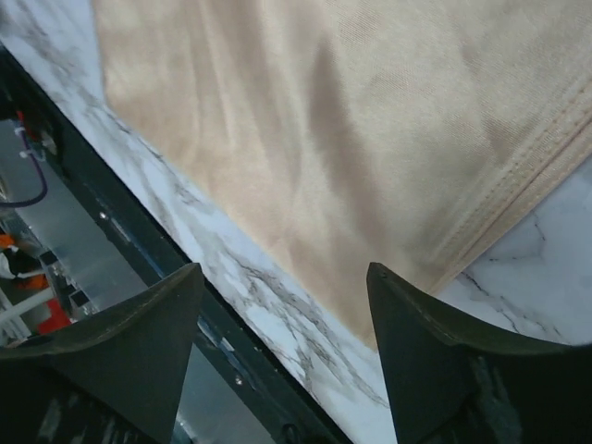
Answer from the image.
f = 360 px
[request] What is the projected distance from the fingertips to the cloth at [361, 131] along the approach direction (inches)? Just the number.
[reply] 1.7
[request] Tell me the sideways distance I'd have to cover to line up with the cloth at [361, 131]. (Unit: inches) Just the number. Count right as positive.
[reply] 1.3
